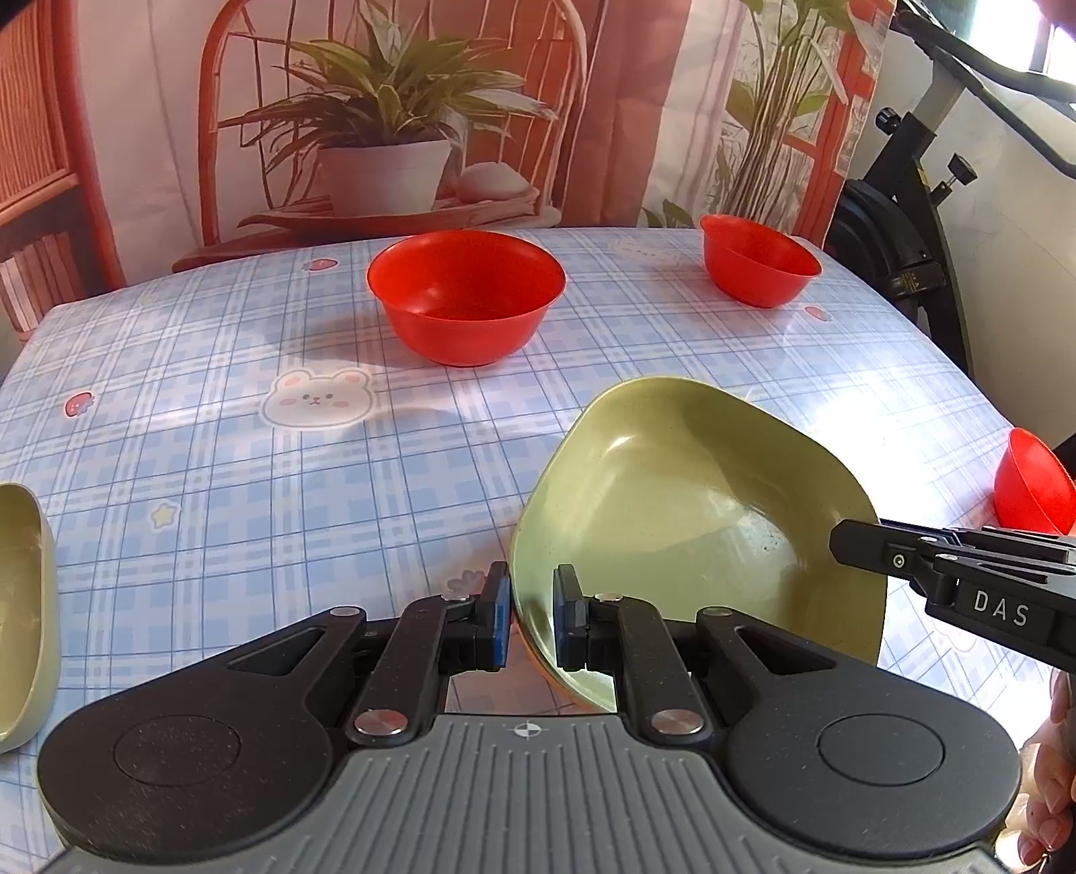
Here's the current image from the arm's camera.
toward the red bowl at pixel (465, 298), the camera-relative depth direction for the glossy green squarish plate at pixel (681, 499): farther
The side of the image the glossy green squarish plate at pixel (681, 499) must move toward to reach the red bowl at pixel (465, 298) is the left.
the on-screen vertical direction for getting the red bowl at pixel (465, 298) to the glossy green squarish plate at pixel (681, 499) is down
